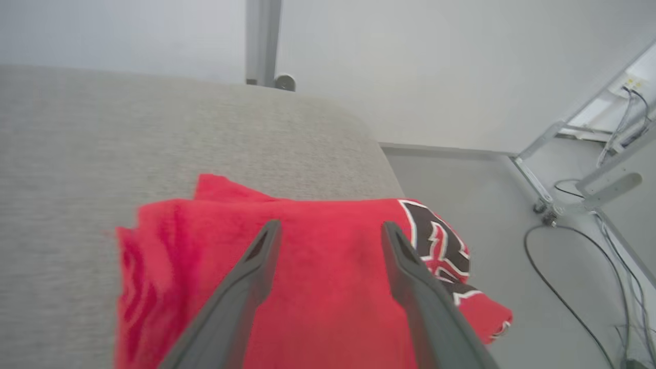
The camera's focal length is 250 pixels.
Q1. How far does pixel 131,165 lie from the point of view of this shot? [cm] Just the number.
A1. 19.3

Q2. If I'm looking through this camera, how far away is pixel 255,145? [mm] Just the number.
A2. 243

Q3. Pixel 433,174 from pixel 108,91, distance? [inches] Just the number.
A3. 31.9

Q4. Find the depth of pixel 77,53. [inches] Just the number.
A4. 13.6

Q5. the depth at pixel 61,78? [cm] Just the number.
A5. 23.9

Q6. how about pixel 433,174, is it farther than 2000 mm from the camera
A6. nope

